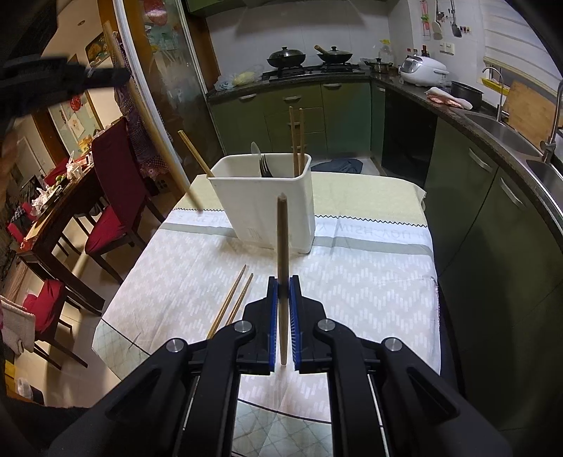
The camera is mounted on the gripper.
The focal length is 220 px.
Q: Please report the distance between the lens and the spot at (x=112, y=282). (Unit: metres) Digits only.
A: 1.39
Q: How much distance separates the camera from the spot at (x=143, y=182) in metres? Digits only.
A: 1.31
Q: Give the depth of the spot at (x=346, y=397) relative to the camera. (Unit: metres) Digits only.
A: 0.04
